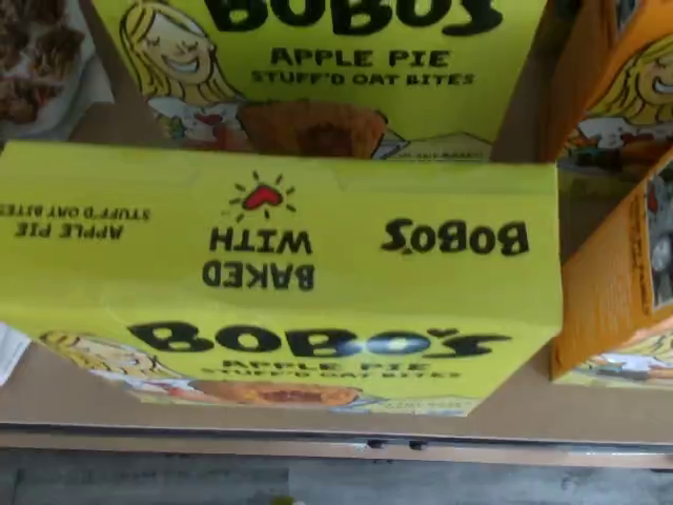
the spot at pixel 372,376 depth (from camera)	0.215 m
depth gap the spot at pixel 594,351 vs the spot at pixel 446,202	0.075 m
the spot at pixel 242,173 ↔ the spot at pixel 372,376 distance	0.085 m
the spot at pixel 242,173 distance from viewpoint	0.172 m
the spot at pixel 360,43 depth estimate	0.226 m
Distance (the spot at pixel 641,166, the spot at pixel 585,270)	0.073 m
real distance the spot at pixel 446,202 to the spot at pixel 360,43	0.088 m
